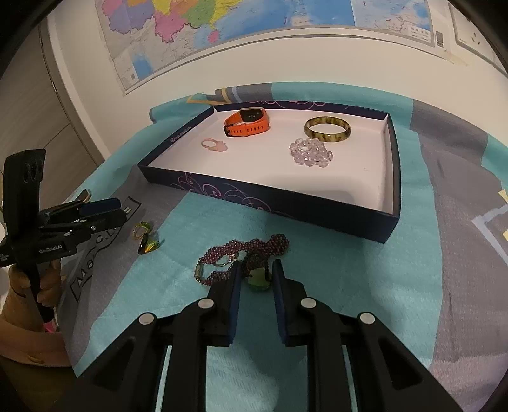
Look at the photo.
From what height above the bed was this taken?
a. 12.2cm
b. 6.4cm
a. 12.2cm
